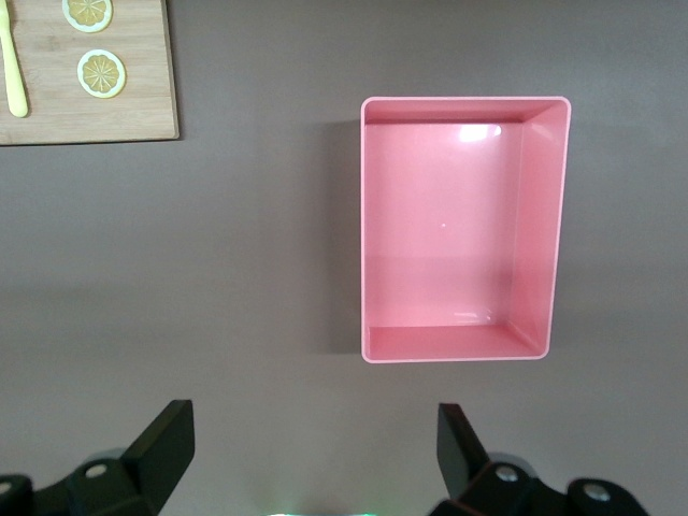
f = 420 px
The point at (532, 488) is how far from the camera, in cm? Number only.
10.0
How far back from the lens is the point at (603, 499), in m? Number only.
0.092
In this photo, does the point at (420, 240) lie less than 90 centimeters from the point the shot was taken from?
yes
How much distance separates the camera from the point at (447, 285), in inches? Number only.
24.0
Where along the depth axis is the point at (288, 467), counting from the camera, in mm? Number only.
671
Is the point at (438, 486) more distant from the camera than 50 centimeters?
yes
